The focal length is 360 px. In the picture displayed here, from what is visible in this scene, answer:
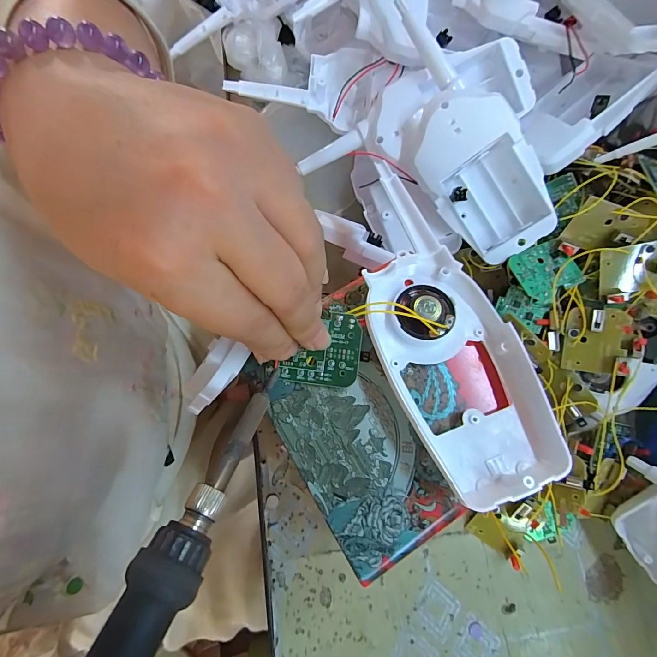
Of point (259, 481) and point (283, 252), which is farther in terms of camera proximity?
point (259, 481)

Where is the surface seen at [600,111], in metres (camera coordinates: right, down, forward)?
(0.171, -0.136, 0.224)

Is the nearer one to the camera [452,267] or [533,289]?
[452,267]

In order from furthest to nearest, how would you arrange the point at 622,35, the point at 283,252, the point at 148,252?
1. the point at 622,35
2. the point at 283,252
3. the point at 148,252

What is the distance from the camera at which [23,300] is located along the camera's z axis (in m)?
0.194

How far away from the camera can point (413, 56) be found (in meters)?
0.242

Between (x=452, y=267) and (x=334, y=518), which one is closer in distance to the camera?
(x=334, y=518)

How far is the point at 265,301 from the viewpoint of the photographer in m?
0.120

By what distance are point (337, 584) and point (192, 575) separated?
0.151 metres

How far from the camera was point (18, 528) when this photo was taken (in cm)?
17.8

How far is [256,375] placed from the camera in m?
0.168

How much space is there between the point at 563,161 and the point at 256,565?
39.8 centimetres

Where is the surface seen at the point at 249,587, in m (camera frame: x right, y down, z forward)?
(-0.071, 0.235, 0.324)

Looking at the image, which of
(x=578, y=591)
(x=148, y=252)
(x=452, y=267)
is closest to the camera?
(x=148, y=252)

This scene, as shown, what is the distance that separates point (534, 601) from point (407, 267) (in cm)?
22.8

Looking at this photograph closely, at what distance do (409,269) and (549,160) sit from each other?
0.437 feet

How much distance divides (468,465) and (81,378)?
0.221 meters

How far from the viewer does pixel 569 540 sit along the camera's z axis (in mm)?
238

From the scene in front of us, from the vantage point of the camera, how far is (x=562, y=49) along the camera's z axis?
24.0 centimetres

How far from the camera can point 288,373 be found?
0.166m

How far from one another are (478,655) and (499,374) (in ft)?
0.611

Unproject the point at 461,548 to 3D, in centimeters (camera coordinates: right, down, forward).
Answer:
(8.7, 14.4, 23.4)

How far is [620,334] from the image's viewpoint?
22.7cm
